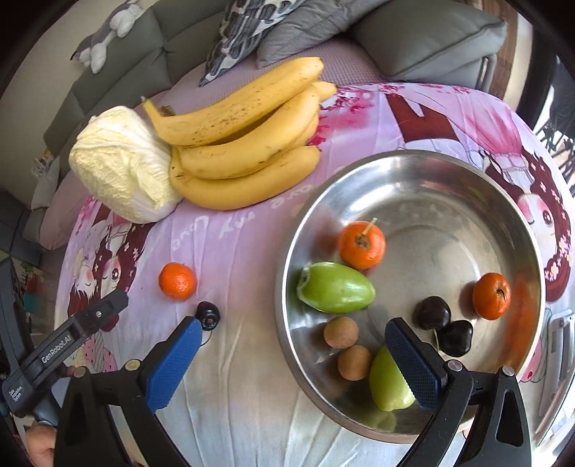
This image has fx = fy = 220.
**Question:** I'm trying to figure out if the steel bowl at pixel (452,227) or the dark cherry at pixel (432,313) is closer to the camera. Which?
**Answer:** Between the steel bowl at pixel (452,227) and the dark cherry at pixel (432,313), the one closer to the camera is the dark cherry.

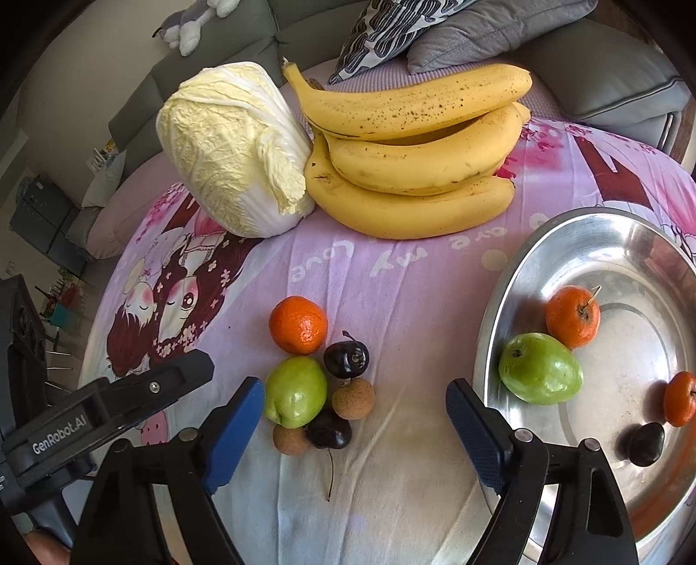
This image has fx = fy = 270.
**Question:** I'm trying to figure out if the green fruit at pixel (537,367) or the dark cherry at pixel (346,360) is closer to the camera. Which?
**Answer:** Between the green fruit at pixel (537,367) and the dark cherry at pixel (346,360), the one closer to the camera is the green fruit.

